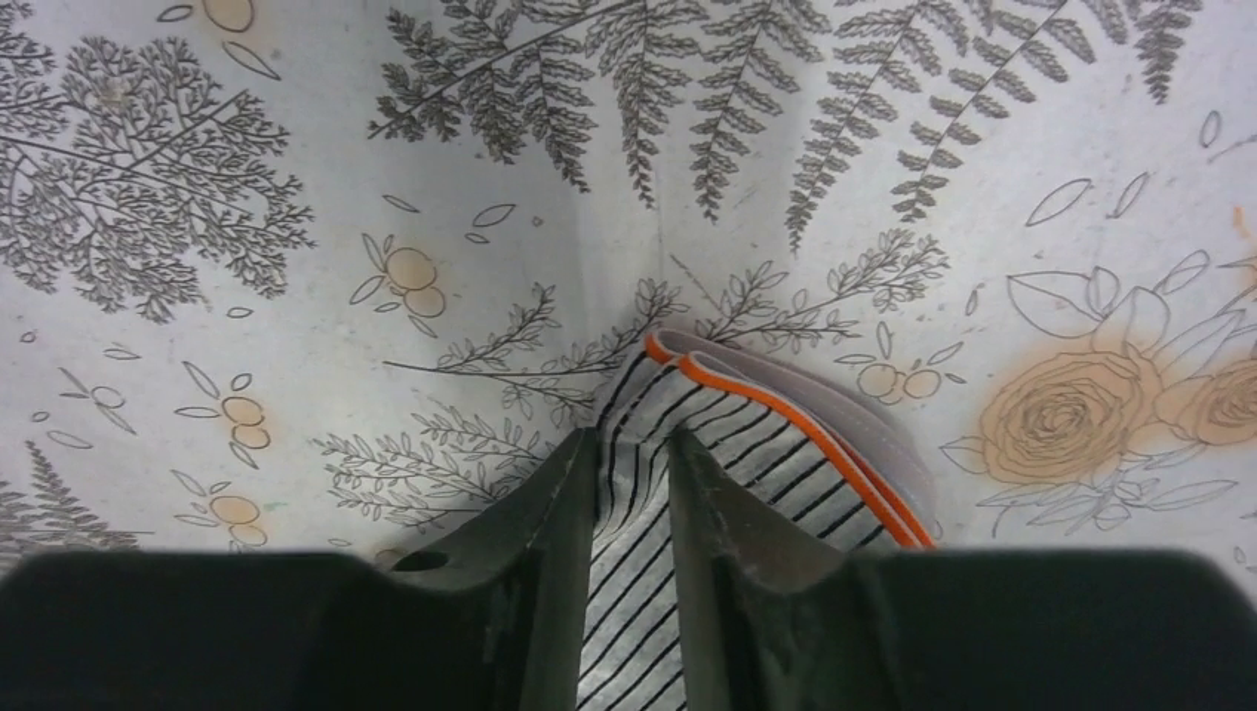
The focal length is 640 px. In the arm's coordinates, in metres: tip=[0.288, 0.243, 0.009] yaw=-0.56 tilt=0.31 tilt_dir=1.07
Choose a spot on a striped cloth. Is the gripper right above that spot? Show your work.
Striped cloth: pixel (765, 415)
Where the gripper would land: (631, 430)
Error right in the picture ~ 0.031 m
Error up in the picture ~ 0.005 m
Picture right, in the arm's axes = (cos(yaw), sin(yaw)) = (cos(-0.56), sin(-0.56)) = (0.847, -0.531)
Picture up, in the arm's axes = (-sin(yaw), cos(yaw)) = (0.531, 0.847)
Move = error right * picture right + error up * picture up = 0.031 * (0.847, -0.531) + 0.005 * (0.531, 0.847) = (0.029, -0.012) m
Target = tip + move = (0.288, 0.243) + (0.029, -0.012) = (0.317, 0.231) m
Length of the move = sqrt(0.029**2 + (-0.012)**2) = 0.031 m
Lined up (within 0.02 m)? 0.031 >= 0.02, so no
